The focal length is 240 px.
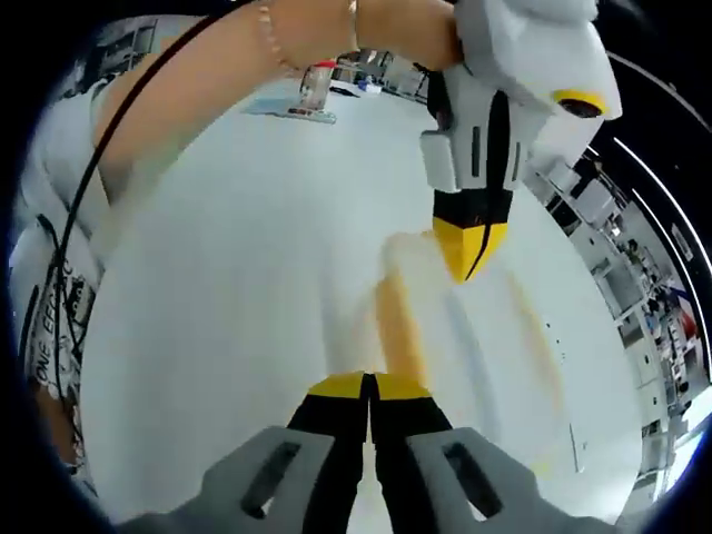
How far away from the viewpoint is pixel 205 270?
18.0 centimetres

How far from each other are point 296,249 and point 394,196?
0.636 feet

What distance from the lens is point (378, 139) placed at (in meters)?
0.52

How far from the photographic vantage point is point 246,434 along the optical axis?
116 mm

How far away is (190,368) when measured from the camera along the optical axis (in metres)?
0.13

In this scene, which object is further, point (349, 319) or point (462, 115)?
point (349, 319)

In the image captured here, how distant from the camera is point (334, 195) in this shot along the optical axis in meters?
0.31

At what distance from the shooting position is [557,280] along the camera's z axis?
397 millimetres

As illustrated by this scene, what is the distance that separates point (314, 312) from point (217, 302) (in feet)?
0.28

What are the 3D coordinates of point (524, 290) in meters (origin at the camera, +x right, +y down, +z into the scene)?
(0.254, 0.033, 0.319)

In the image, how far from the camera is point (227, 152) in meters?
0.31

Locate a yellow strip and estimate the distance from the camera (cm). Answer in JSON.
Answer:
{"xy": [396, 320], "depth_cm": 21.4}

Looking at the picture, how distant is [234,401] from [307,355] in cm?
6.9

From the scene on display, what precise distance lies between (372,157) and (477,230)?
0.37m

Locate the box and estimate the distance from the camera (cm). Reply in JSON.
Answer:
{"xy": [466, 334], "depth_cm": 23.0}

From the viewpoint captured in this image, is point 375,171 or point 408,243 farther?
point 375,171

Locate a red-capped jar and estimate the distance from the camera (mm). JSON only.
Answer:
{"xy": [315, 82], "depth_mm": 458}

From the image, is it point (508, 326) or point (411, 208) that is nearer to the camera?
point (508, 326)

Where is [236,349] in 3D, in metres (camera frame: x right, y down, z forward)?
(-0.099, 0.060, 0.151)

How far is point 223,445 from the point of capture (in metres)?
0.10
